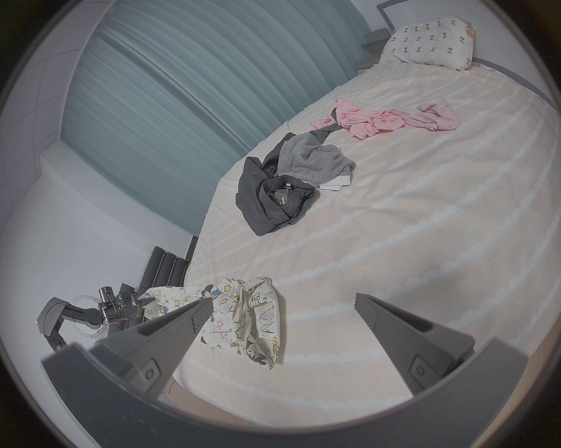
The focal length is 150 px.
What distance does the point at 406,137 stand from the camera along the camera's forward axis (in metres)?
0.27

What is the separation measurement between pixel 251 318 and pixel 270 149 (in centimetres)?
85.1

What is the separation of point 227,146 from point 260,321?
5.170ft

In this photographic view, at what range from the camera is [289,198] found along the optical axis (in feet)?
1.23

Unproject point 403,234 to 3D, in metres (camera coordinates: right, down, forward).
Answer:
(0.200, 0.017, 0.202)

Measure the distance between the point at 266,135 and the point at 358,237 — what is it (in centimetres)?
143.4

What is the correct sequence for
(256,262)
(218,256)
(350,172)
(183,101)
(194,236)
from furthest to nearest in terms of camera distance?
(194,236) → (183,101) → (218,256) → (256,262) → (350,172)

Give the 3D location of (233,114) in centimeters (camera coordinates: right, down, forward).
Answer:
(-42.1, -100.7, 116.3)

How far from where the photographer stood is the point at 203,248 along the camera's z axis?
2.398 ft

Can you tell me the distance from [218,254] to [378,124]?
70.2cm

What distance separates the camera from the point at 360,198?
291 millimetres

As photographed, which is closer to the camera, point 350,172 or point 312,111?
point 350,172

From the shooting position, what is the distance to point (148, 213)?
5.843 feet

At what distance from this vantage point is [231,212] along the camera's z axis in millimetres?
707

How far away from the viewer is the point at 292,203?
1.225 feet

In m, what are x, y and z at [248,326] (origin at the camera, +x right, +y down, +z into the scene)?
(-0.063, 0.205, 0.267)

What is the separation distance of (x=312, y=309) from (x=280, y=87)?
5.109 feet

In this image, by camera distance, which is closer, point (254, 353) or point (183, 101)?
point (254, 353)

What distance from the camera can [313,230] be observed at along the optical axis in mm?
337

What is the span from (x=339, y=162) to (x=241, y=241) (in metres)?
0.39

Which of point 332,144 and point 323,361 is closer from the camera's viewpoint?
point 323,361

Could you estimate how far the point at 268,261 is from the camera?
376 millimetres

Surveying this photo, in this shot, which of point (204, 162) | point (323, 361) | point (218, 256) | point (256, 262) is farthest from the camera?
point (204, 162)
